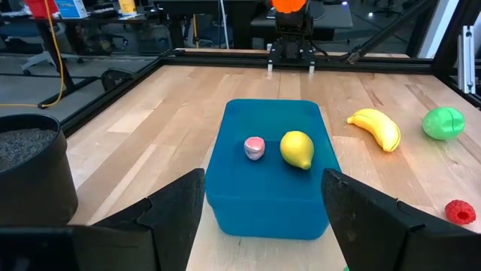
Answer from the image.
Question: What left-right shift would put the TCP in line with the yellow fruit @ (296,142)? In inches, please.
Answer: Right by 2.2 in.

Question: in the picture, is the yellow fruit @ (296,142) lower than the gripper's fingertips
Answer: No.

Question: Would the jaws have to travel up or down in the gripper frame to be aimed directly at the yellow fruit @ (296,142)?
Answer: Down.

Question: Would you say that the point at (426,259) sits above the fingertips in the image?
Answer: No.

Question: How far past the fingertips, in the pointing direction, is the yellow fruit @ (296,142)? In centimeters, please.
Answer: 19.1 cm.

